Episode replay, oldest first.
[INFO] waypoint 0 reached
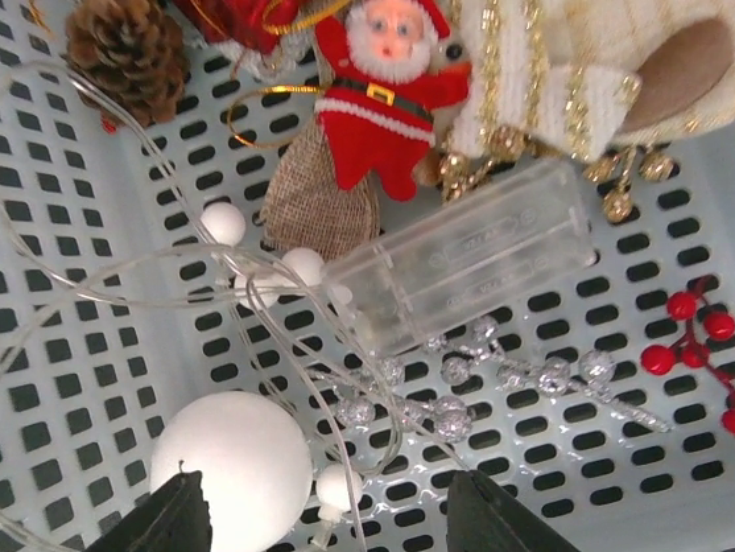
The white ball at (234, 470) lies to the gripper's left.
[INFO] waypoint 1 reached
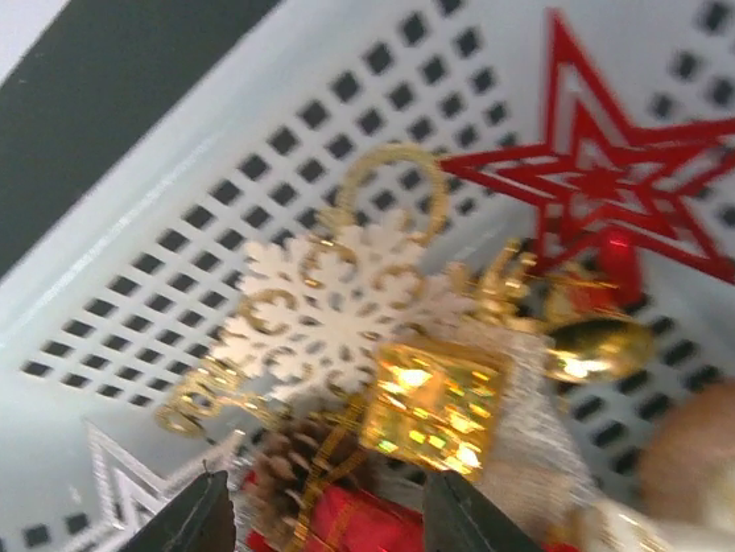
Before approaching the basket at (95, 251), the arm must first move 6.5 cm to the left and 2.5 cm up.
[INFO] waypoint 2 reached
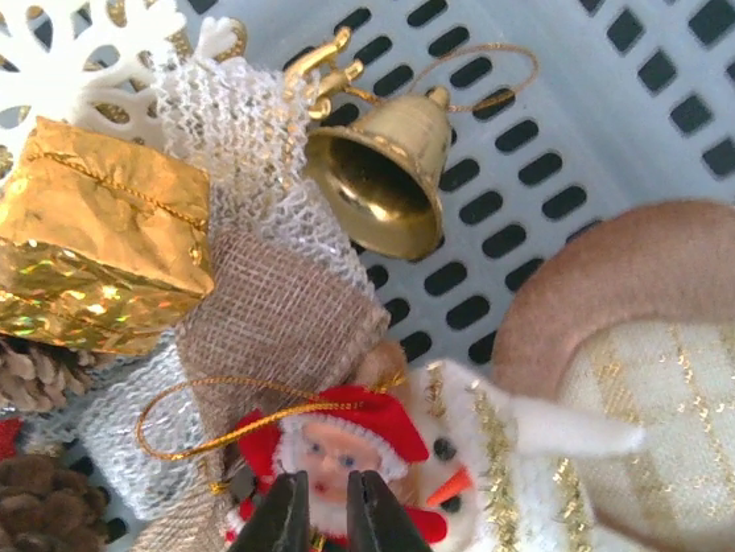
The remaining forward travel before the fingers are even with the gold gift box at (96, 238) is 1.0 cm.
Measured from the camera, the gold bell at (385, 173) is 11.7 cm away.
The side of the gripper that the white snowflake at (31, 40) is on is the left.
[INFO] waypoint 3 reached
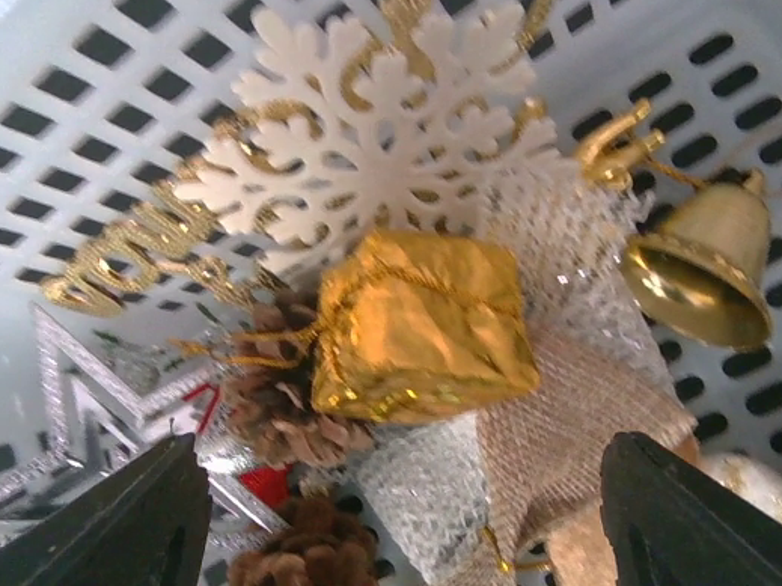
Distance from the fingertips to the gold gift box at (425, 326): 2.5 cm.
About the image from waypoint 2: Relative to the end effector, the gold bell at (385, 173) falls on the right.
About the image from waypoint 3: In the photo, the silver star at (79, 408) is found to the left of the gripper.
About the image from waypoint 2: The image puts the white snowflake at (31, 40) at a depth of 9.7 cm.
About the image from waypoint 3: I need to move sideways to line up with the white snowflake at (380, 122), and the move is 0.5 cm to the left.
